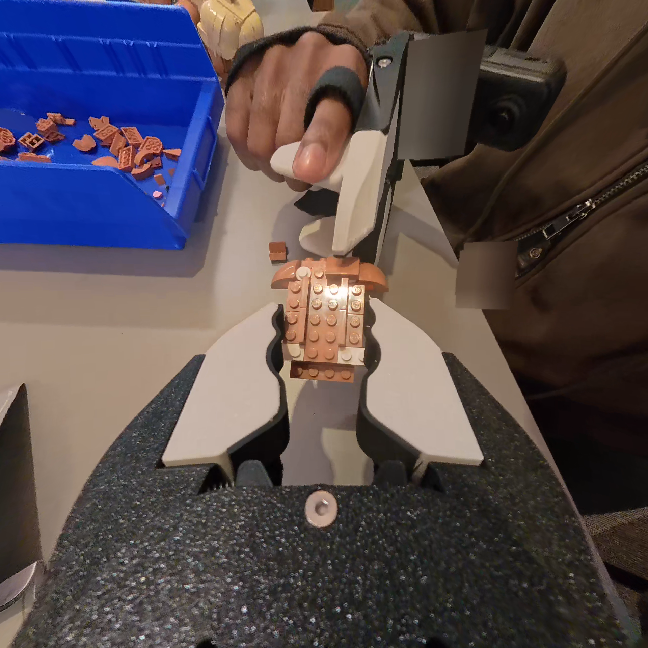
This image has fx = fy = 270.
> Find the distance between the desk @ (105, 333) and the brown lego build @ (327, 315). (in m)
The desk @ (105, 333) and the brown lego build @ (327, 315) are 0.225 m apart.
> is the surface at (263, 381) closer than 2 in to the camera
No
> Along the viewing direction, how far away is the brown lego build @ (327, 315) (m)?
The camera is separated from the brown lego build @ (327, 315) by 0.132 m.
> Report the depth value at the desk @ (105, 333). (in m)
The desk @ (105, 333) has a depth from the camera of 0.242 m.
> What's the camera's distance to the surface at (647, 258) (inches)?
The camera is separated from the surface at (647, 258) by 6.9 in.
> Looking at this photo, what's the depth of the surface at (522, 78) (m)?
The z-distance from the camera to the surface at (522, 78) is 0.152 m.
